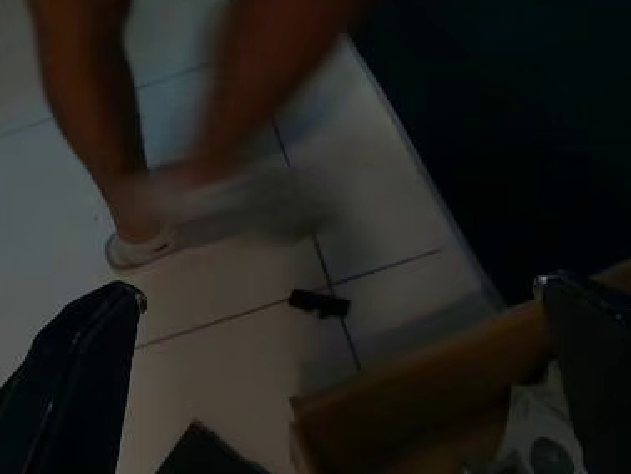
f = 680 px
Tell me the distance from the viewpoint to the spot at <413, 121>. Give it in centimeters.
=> ~104.5 centimeters
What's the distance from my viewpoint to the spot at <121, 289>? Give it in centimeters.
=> ~10.6 centimeters
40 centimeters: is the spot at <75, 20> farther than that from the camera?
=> yes
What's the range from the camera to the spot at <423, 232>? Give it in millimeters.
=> ~939 millimeters
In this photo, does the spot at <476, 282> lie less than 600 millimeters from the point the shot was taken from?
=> no
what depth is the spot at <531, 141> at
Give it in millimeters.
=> ~985 millimeters
